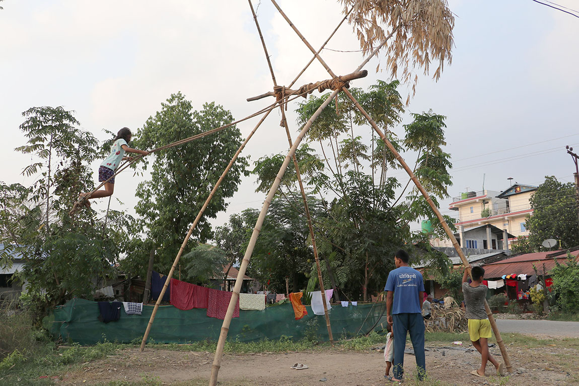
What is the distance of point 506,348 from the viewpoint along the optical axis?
8.23 metres

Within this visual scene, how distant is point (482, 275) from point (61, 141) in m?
10.3

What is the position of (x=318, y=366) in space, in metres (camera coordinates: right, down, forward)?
(0.45, 2.69, 6.96)

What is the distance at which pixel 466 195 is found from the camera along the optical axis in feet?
173

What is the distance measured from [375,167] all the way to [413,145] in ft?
4.43

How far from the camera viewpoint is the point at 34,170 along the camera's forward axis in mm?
11148

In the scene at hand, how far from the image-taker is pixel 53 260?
939 cm

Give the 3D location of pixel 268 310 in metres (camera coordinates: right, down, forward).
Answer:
(-0.48, 2.63, 10.01)

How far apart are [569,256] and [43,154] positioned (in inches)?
752

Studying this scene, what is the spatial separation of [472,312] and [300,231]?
10113 mm

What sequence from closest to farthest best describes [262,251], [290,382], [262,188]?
[290,382], [262,188], [262,251]

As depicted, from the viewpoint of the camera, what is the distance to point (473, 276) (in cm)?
563

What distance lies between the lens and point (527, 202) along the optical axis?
44281 mm

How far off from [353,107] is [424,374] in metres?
9.58

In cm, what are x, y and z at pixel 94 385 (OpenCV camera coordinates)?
(-237, 234, 546)

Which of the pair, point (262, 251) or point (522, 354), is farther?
point (262, 251)

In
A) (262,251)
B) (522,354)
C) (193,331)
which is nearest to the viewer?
(522,354)

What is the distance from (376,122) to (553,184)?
78.9 ft

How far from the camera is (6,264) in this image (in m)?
8.92

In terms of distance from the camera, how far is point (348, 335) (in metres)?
10.2

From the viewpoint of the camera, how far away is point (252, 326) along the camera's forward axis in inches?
389

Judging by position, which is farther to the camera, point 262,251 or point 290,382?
point 262,251

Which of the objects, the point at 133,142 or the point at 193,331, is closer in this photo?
the point at 193,331
